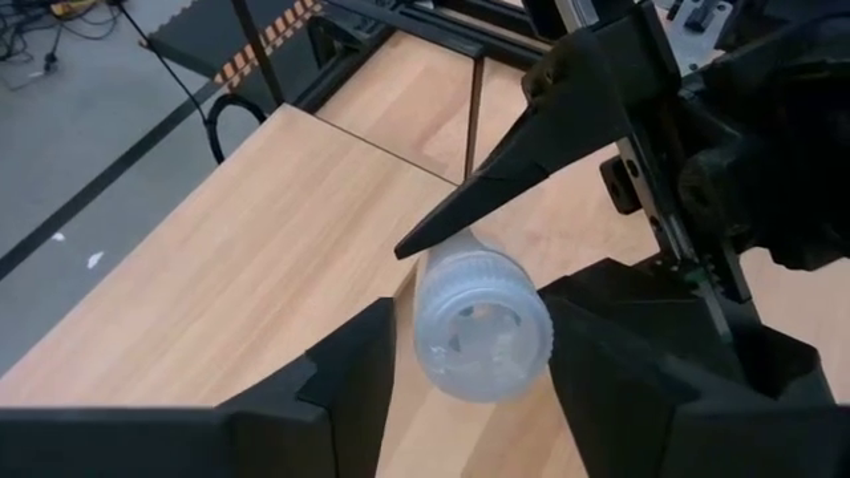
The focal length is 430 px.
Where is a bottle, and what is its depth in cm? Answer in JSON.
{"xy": [482, 323], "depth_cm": 9.0}
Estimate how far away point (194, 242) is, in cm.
33.1
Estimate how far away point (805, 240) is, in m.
0.108
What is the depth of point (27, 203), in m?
1.425
